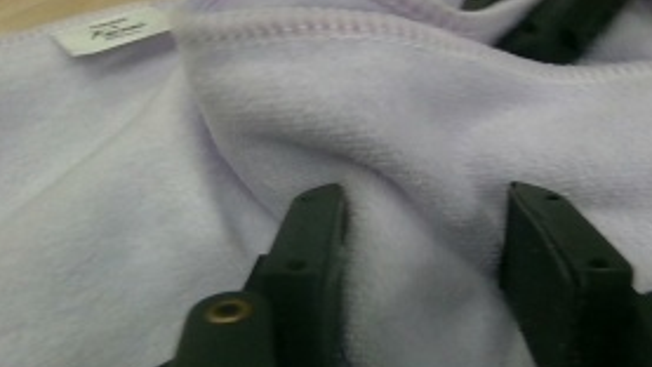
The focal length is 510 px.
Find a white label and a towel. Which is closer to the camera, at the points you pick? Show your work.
White label: at (114, 27), depth ≈ 14.7 cm
Towel: at (52, 217), depth ≈ 9.5 cm
Comparison: 9.5 < 14.7
Closer to the camera: towel
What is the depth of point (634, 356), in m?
0.066
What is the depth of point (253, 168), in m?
0.102
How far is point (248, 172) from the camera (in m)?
0.103
